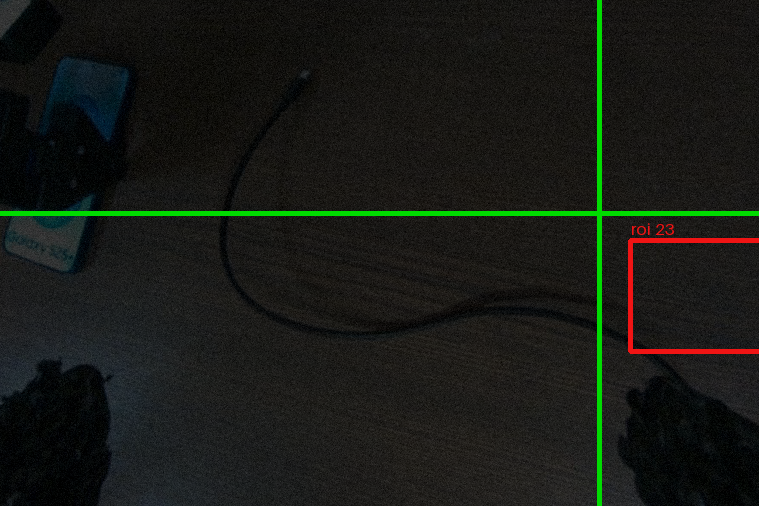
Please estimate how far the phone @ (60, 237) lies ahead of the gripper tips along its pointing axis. around 0.278 metres
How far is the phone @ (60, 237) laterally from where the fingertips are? left 0.231 metres
